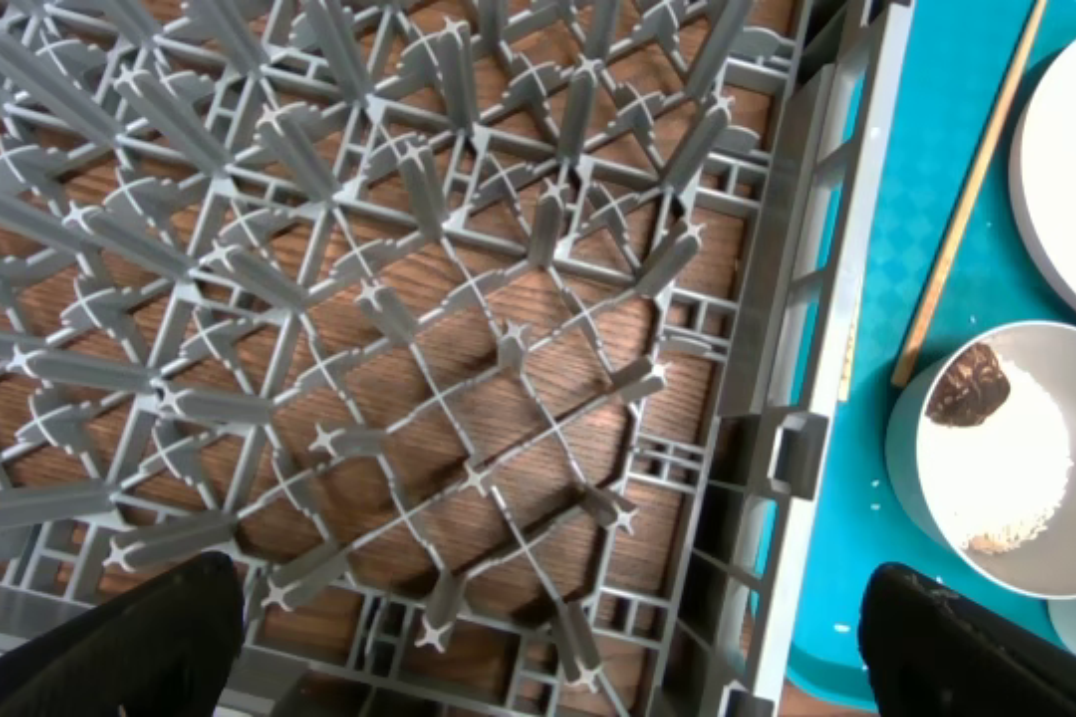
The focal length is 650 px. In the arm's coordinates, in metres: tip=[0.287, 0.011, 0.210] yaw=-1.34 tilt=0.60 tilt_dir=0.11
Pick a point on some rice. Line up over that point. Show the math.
Rice: pixel (997, 465)
Going straight down, the gripper lands at: (514, 495)
Offset right in the image ~ 0.239 m
Offset up in the image ~ 0.015 m
Image right, in the arm's axes = (cos(yaw), sin(yaw)) = (cos(-1.34), sin(-1.34)) = (0.229, -0.973)
Image up, in the arm's axes = (-sin(yaw), cos(yaw)) = (0.973, 0.229)
Move = offset right * image right + offset up * image up = 0.239 * (0.229, -0.973) + 0.015 * (0.973, 0.229) = (0.069, -0.229) m
New position = tip + move = (0.287, 0.011) + (0.069, -0.229) = (0.356, -0.218) m
Distance to move = sqrt(0.069**2 + (-0.229)**2) = 0.239 m
Lined up before moving (within 0.02 m)? 0.239 >= 0.02, so no
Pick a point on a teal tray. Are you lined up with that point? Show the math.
Teal tray: pixel (965, 32)
Going straight down, the gripper lands at: (514, 495)
Offset right in the image ~ 0.244 m
Offset up in the image ~ 0.250 m
Image right, in the arm's axes = (cos(yaw), sin(yaw)) = (cos(-1.34), sin(-1.34)) = (0.229, -0.973)
Image up, in the arm's axes = (-sin(yaw), cos(yaw)) = (0.973, 0.229)
Move = offset right * image right + offset up * image up = 0.244 * (0.229, -0.973) + 0.250 * (0.973, 0.229) = (0.299, -0.180) m
New position = tip + move = (0.287, 0.011) + (0.299, -0.180) = (0.586, -0.169) m
Distance to move = sqrt(0.299**2 + (-0.180)**2) = 0.349 m
Lined up (within 0.02 m)? 0.349 >= 0.02, so no
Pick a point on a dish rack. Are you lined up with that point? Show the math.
Dish rack: pixel (156, 90)
Going straight down, the gripper lands at: (514, 495)
Offset right in the image ~ -0.135 m
Offset up in the image ~ 0.150 m
Image right, in the arm's axes = (cos(yaw), sin(yaw)) = (cos(-1.34), sin(-1.34)) = (0.229, -0.973)
Image up, in the arm's axes = (-sin(yaw), cos(yaw)) = (0.973, 0.229)
Move = offset right * image right + offset up * image up = -0.135 * (0.229, -0.973) + 0.150 * (0.973, 0.229) = (0.115, 0.166) m
New position = tip + move = (0.287, 0.011) + (0.115, 0.166) = (0.402, 0.177) m
Distance to move = sqrt(0.115**2 + 0.166**2) = 0.202 m
Lined up (within 0.02 m)? 0.202 >= 0.02, so no
